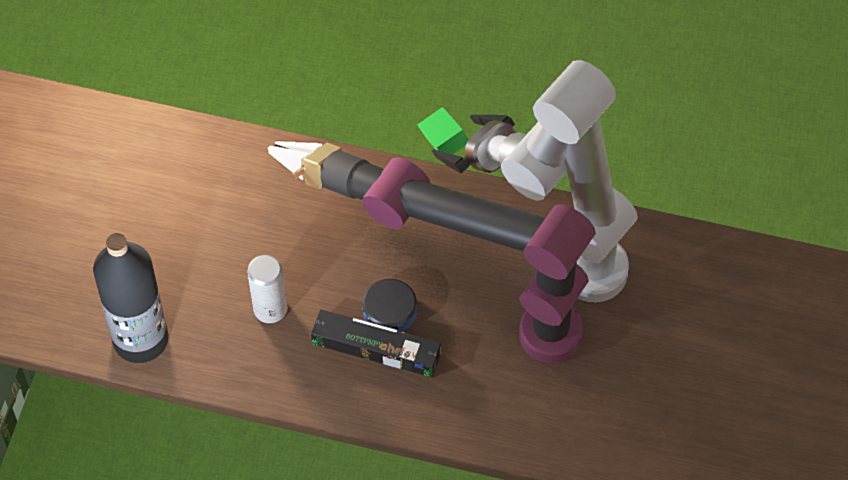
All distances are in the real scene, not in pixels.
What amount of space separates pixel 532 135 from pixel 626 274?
370 mm

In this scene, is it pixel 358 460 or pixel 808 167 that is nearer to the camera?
pixel 358 460

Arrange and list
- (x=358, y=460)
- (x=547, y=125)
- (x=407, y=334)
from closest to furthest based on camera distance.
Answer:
(x=547, y=125), (x=407, y=334), (x=358, y=460)

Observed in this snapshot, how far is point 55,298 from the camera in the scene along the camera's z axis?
385.7cm

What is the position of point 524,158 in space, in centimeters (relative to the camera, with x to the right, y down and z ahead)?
(14.7, -11.9, 357.2)

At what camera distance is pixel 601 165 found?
3.58 metres

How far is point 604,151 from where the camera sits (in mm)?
3572

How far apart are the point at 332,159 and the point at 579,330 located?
1.521 ft

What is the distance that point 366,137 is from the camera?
4.99 meters

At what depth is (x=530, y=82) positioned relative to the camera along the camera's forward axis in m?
5.05

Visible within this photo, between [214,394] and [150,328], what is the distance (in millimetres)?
149

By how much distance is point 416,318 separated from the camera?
3833 millimetres

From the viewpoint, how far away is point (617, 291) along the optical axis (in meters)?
3.83

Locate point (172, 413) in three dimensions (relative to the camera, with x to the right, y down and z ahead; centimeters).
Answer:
(-48.3, 33.3, 469.3)

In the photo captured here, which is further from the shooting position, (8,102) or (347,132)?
(347,132)

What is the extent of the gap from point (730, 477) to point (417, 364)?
19.91 inches

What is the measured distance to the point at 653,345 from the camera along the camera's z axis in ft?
12.48
